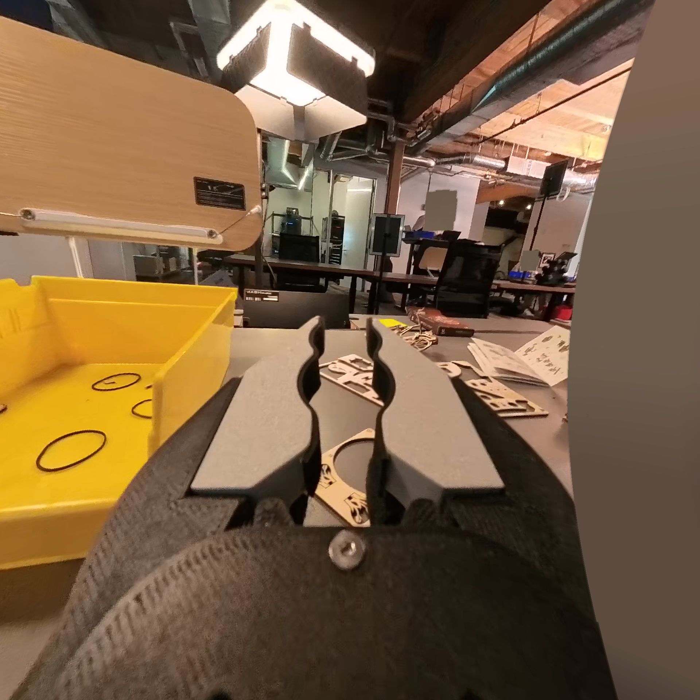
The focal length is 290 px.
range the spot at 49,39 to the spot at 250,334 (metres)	0.428
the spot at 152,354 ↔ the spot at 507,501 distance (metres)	0.417
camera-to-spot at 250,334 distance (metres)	0.541
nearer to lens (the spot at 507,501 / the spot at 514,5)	spot at 507,501
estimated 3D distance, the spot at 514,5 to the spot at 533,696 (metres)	4.047
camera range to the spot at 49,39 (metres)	0.349
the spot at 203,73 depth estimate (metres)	3.571
